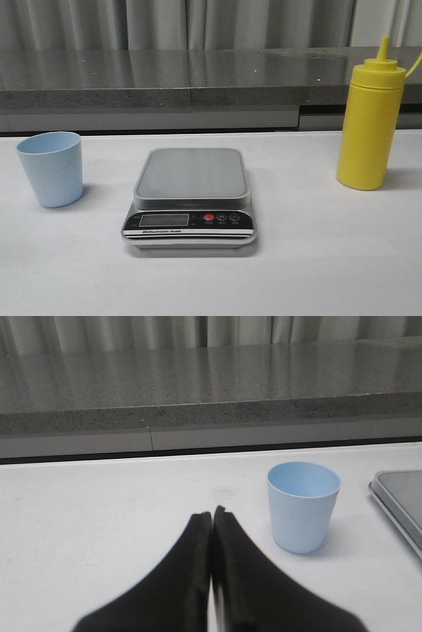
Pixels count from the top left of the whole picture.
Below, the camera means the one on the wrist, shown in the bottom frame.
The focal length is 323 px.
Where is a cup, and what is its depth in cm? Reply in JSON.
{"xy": [303, 506], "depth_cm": 32.5}
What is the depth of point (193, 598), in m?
0.069
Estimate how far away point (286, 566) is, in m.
0.349
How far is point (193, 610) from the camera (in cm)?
6.5
